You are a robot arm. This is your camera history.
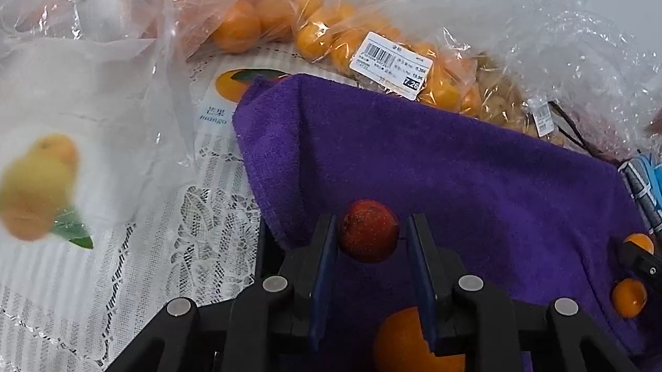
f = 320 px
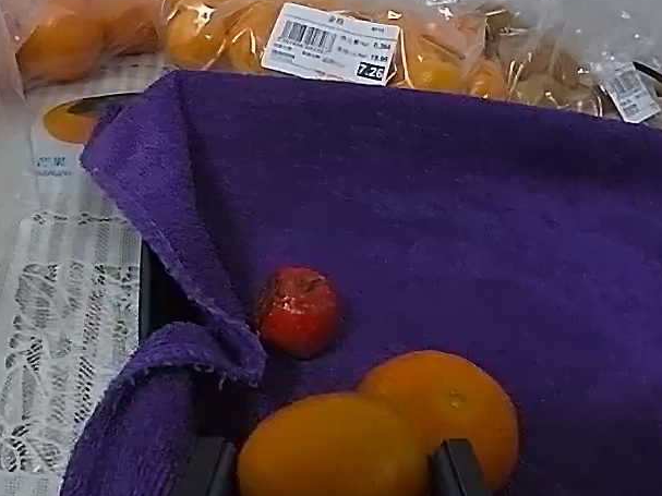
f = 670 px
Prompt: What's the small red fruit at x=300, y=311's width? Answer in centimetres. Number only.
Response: 2.2

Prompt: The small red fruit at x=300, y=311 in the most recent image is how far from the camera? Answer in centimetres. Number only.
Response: 17.4

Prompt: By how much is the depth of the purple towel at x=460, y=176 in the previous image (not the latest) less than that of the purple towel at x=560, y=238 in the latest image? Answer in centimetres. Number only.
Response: 4.2

